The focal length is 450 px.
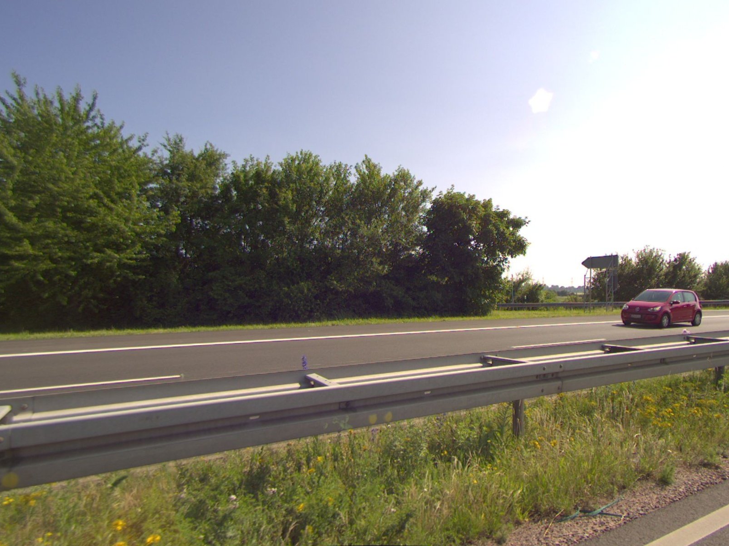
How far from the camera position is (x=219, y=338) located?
11.9 metres

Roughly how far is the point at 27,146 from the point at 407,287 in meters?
19.4

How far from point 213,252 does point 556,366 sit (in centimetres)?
2066

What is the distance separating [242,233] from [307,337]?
11993mm

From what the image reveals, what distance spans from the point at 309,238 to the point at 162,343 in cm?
1289

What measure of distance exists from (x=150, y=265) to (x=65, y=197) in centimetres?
459

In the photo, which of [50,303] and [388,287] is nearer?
[388,287]

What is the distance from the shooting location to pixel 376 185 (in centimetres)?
2235

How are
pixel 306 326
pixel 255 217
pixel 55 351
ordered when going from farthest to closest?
pixel 255 217, pixel 306 326, pixel 55 351

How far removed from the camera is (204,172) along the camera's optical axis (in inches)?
966

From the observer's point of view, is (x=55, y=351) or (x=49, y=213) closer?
(x=55, y=351)

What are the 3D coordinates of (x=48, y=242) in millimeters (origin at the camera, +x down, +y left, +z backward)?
(-1470, 16024, -23421)

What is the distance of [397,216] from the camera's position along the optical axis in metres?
21.6

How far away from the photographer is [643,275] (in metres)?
42.6

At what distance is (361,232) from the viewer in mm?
20636

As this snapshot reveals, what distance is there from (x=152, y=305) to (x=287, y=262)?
7954 millimetres

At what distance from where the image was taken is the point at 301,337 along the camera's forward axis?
40.0ft

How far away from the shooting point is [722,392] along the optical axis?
5094 millimetres

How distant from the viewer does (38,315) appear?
23.4 metres

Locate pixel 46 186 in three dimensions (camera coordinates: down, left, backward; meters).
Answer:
(-3.76, 14.40, -20.95)

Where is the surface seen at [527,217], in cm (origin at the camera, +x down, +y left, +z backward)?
(-289, -880, -2385)

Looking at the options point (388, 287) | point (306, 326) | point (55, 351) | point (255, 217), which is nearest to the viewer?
point (55, 351)

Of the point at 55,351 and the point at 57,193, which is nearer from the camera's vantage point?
the point at 55,351
